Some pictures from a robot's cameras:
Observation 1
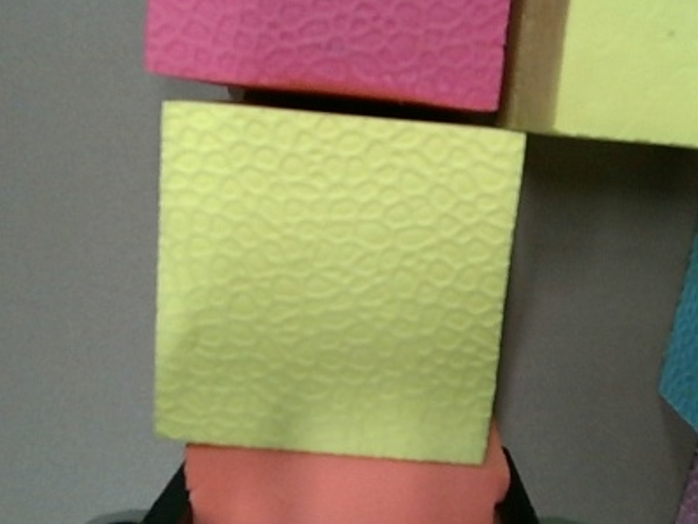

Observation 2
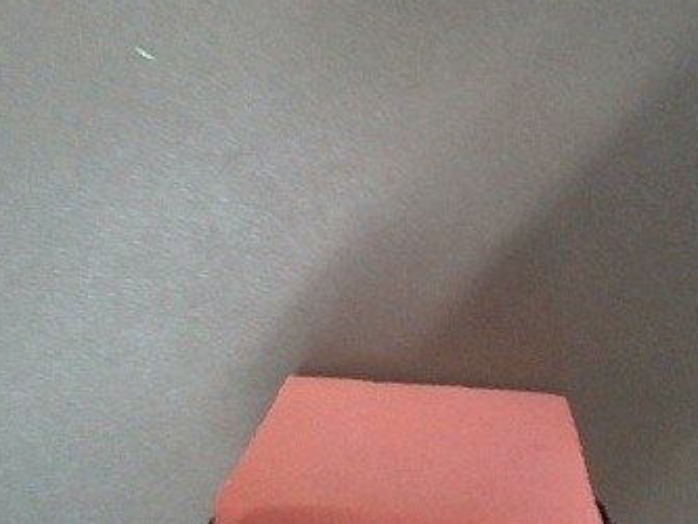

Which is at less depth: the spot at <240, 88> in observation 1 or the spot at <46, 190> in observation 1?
spot at <240, 88> in observation 1

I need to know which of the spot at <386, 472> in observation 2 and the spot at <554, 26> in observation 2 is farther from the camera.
spot at <554, 26> in observation 2

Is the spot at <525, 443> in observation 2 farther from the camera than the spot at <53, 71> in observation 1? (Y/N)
N

